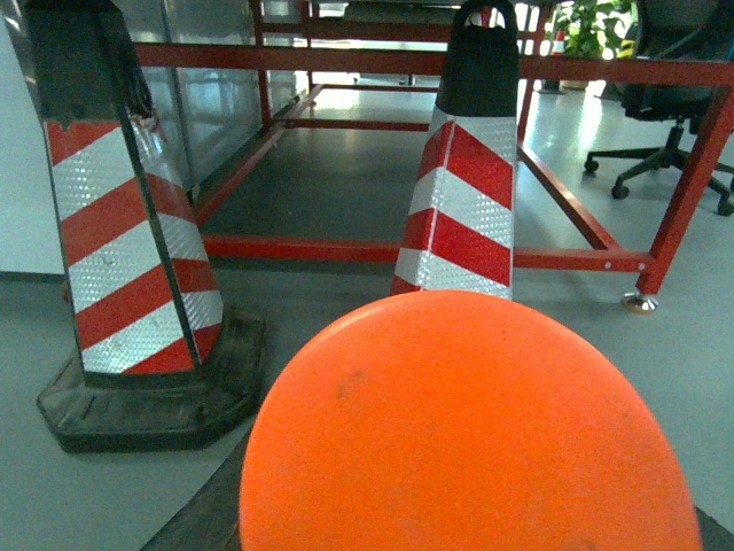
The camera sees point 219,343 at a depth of 88.6 centimetres.
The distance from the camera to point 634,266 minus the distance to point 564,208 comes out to -33.2 centimetres.
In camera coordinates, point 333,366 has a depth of 7.7 centimetres.
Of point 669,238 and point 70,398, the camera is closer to point 70,398.
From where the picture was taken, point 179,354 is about 76.7 centimetres away.
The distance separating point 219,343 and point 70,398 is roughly 25.3 centimetres.
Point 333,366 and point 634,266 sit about 121.6 centimetres from each other.
